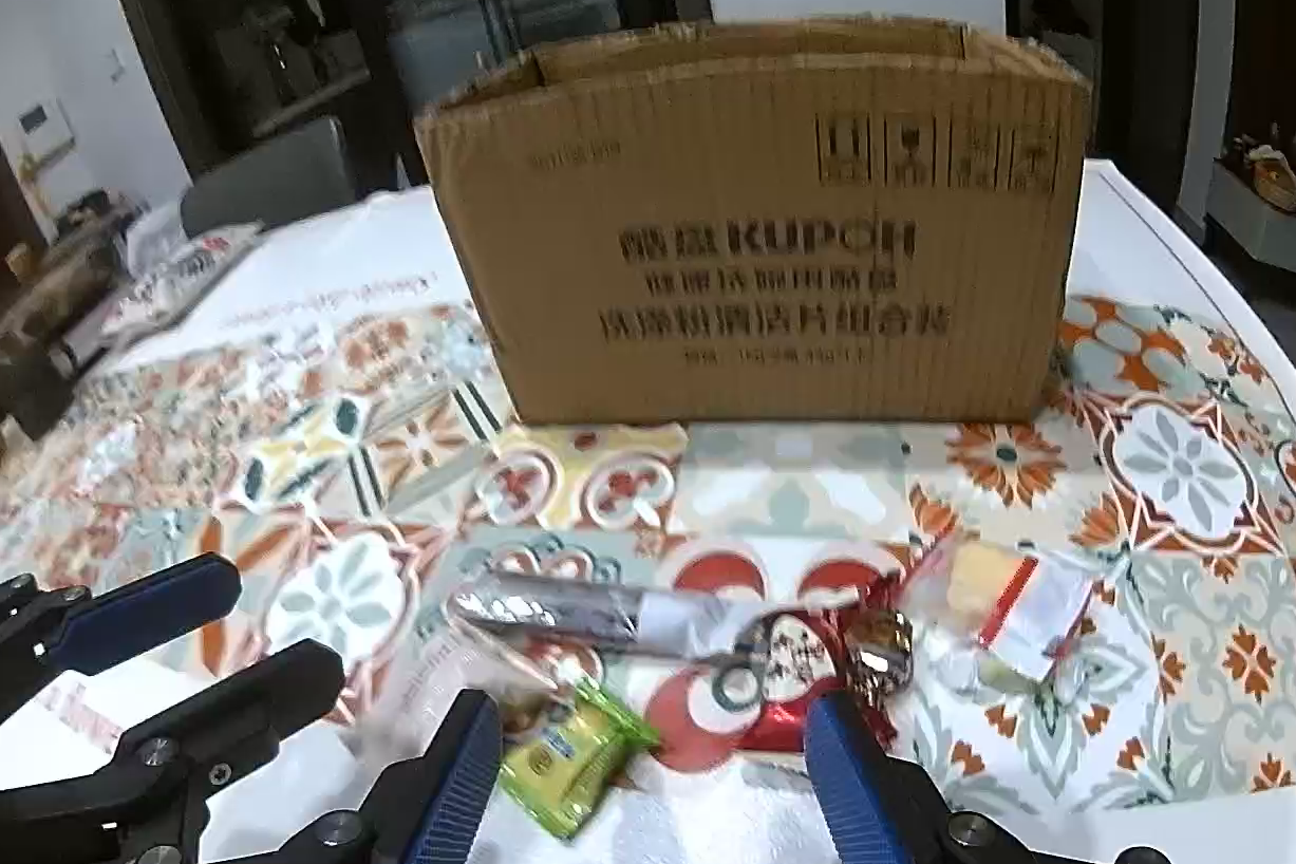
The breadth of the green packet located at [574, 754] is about 2.9 centimetres.
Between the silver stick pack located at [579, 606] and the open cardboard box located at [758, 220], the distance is 14.3 centimetres.
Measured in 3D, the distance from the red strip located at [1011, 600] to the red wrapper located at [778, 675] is 7.9 centimetres.
